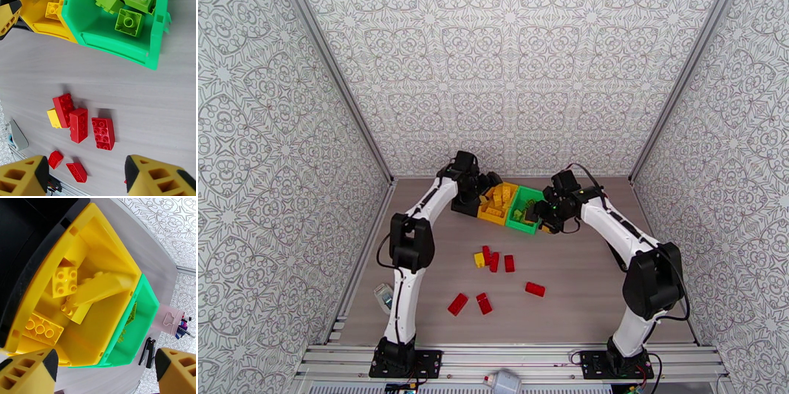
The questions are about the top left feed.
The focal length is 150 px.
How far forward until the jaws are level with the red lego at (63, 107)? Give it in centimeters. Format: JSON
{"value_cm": 18.1}

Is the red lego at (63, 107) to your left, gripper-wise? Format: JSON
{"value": true}

